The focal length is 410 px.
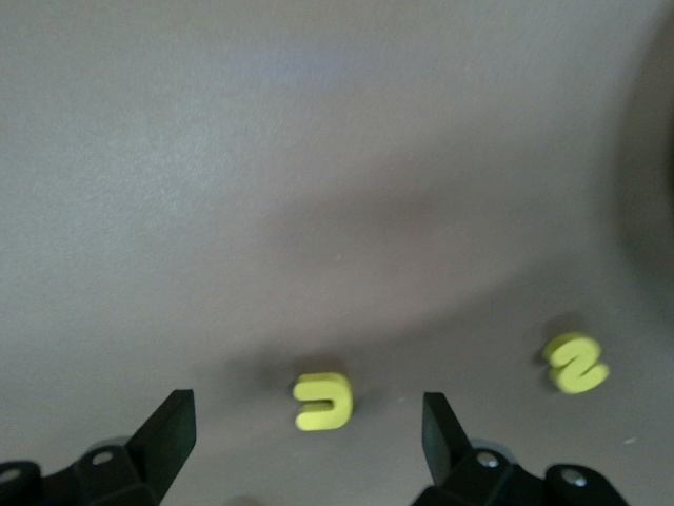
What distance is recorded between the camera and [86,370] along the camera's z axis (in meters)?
0.18

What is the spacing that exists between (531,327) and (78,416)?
210 mm

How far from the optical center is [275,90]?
16.0 cm

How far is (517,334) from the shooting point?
0.18 m

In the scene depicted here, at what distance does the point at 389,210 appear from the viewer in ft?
0.55

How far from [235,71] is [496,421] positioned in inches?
7.39

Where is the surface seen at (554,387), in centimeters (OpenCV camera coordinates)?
(9.7, 6.0, 18.2)

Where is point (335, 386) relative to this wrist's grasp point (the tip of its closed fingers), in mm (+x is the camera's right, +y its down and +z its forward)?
(9, -2, 14)

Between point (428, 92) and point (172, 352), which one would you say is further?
point (172, 352)

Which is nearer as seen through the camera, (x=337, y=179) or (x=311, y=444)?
(x=337, y=179)

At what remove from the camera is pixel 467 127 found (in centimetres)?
16.1

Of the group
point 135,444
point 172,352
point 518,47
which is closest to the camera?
point 135,444

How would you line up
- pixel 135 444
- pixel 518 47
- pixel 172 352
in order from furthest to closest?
pixel 172 352
pixel 518 47
pixel 135 444

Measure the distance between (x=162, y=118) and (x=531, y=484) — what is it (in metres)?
0.17

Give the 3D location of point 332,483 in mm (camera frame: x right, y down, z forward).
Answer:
(-4, 109, 193)

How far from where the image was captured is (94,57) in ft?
0.52

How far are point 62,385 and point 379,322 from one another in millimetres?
148

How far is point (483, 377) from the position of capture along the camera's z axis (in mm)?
181

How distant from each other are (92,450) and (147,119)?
14.7cm

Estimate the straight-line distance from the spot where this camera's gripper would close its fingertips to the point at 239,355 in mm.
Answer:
41

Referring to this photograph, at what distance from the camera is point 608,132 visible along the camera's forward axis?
0.16 meters

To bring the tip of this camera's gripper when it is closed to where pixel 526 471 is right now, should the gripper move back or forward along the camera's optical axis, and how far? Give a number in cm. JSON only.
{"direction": "back", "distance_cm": 5.4}

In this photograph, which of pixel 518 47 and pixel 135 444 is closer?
pixel 135 444

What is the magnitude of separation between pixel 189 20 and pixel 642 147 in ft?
0.61

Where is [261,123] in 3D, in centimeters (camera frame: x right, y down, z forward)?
(-3.1, -5.2, 16.2)

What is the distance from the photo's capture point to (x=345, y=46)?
15.6 centimetres

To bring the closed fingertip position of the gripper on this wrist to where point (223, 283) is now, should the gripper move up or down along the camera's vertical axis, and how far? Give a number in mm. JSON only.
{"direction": "up", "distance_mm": 48}
